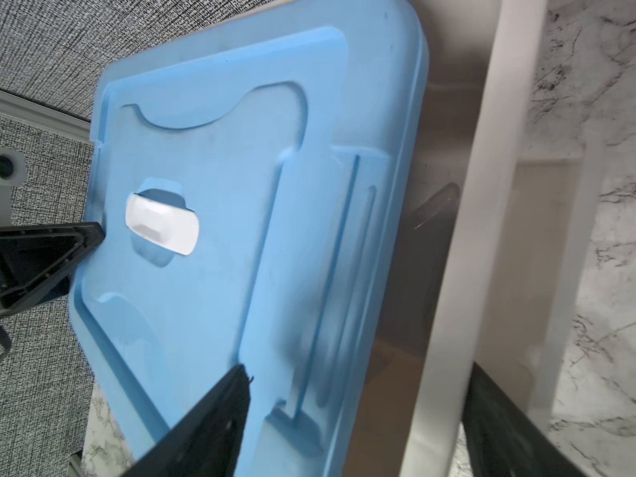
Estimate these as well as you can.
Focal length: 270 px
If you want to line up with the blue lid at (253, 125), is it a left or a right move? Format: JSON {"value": "left"}
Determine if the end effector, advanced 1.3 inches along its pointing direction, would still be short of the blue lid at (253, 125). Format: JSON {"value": true}
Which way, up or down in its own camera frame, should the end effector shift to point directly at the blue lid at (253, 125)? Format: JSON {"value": "up"}
